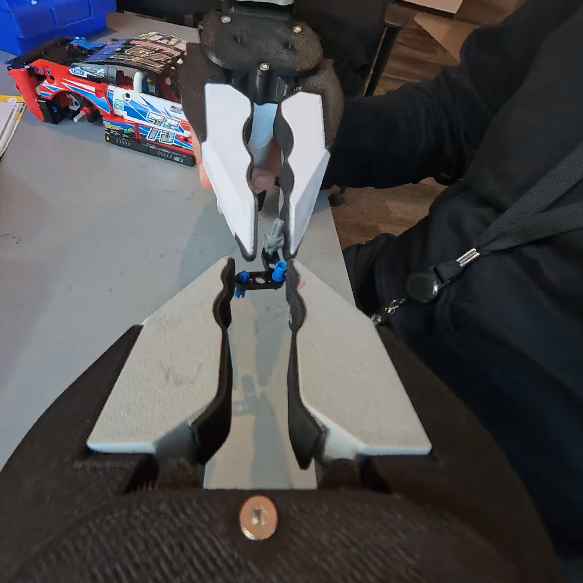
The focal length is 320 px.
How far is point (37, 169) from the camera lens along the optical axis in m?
0.28

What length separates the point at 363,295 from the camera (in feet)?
1.14

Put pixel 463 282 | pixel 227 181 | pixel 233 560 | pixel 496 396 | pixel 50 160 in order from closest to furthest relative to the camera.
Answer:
1. pixel 233 560
2. pixel 227 181
3. pixel 496 396
4. pixel 463 282
5. pixel 50 160

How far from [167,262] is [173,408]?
0.678 feet

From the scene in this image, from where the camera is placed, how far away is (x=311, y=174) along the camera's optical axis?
16.6 cm

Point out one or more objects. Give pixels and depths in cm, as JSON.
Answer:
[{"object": "grey table", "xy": [78, 241], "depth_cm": 24.3}, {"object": "short black beam", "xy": [258, 278], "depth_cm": 14.4}]

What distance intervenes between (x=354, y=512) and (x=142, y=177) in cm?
33.9

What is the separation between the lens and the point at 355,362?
3.32 inches

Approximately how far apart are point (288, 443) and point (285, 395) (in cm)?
2.9

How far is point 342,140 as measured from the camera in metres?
0.34

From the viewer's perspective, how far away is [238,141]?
0.16 metres

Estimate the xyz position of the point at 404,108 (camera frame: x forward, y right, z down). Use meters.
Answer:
(0.359, 0.119, -0.195)

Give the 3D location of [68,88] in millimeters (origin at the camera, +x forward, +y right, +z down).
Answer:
(297, -220, -200)

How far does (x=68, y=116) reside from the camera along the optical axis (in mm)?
337

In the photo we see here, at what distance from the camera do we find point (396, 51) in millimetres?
3575

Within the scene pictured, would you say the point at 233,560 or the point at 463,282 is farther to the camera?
the point at 463,282

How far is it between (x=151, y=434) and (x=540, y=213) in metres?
0.27

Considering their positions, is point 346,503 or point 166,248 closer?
point 346,503
